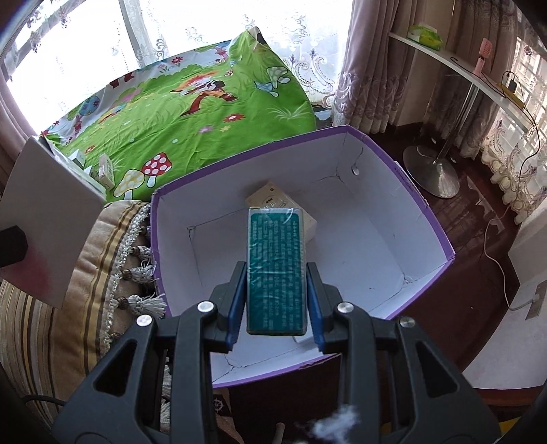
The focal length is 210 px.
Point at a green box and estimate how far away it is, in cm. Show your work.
Pixel: (275, 270)
Edge pixels: (247, 271), (305, 271)
Apparent size = 305 − 247 = 58 px
Real size ≈ 3.0 cm
Distance from the camera = focal length × real size / apparent size = 210 × 3.0 / 58 = 10.9 cm
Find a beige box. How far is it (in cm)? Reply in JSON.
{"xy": [274, 196], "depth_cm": 30.0}
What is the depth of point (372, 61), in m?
0.68
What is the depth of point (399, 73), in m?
0.75
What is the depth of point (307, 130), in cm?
29.8
